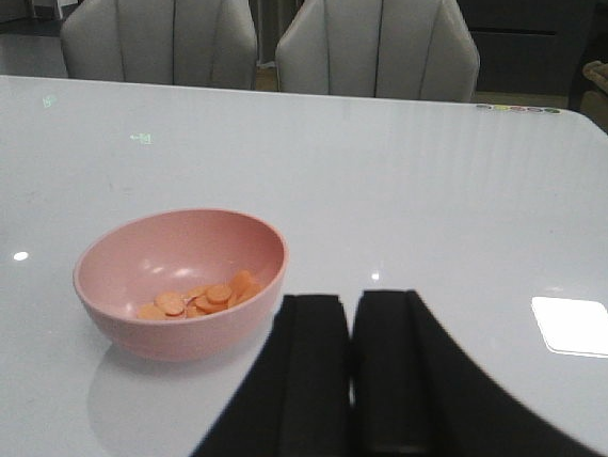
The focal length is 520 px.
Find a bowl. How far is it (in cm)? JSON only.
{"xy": [184, 249], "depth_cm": 41.1}
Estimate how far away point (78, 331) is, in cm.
36.8
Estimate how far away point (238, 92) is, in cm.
90.6
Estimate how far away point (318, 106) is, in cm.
85.7
